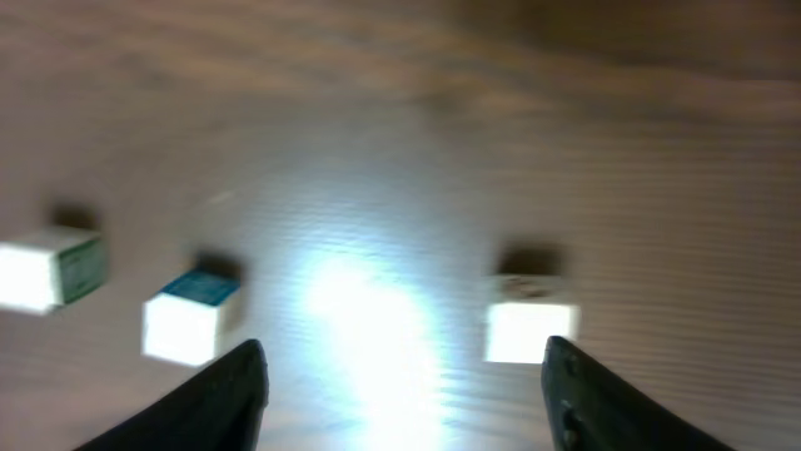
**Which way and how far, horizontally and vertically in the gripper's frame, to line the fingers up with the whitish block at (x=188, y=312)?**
You'd move 97 millimetres left and 44 millimetres down.

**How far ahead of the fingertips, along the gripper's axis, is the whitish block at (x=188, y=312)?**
Around 81 millimetres to go.

